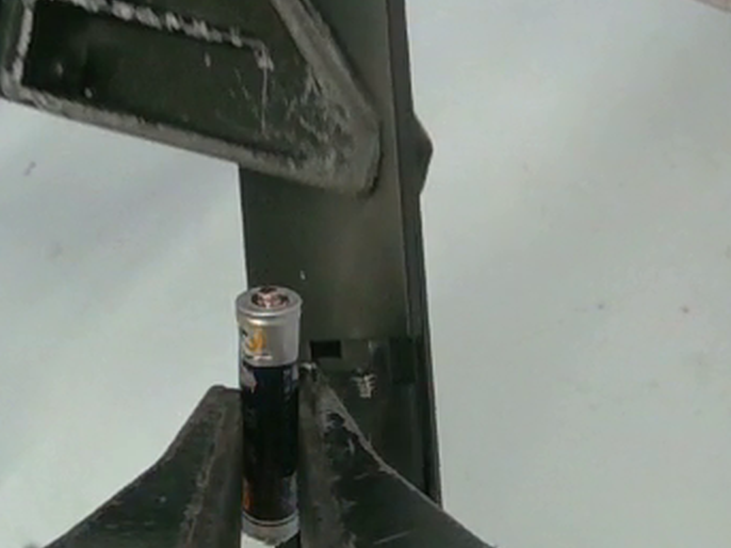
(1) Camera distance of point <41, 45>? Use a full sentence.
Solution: Point <41, 45> lies at roughly 18.7 centimetres from the camera.
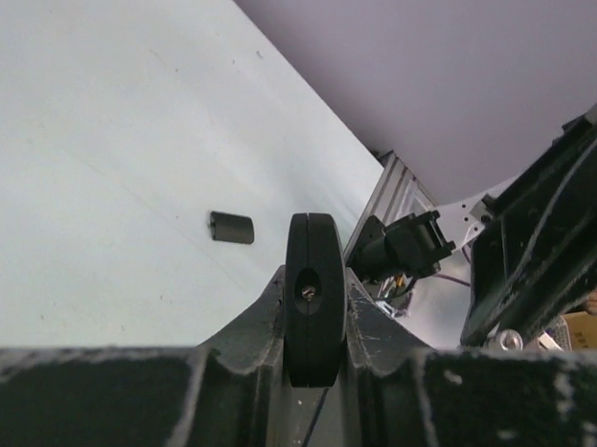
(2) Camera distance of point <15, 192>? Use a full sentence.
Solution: Point <15, 192> lies at roughly 39.7 centimetres from the camera.
